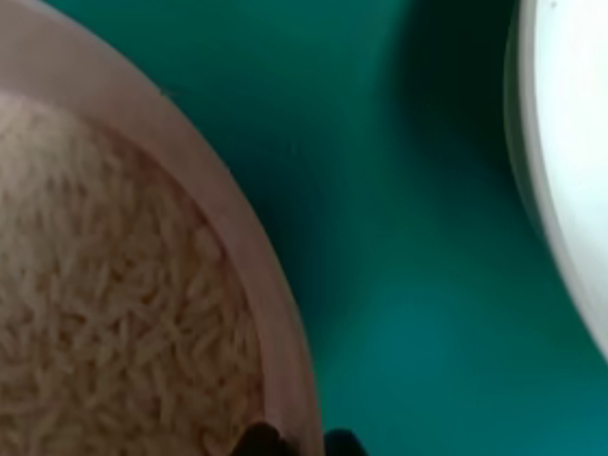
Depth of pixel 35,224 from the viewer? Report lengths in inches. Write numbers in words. five inches
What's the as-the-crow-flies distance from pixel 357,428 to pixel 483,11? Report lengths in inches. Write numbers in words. three inches
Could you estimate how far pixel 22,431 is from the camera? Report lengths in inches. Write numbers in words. five inches
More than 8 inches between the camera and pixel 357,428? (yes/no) no
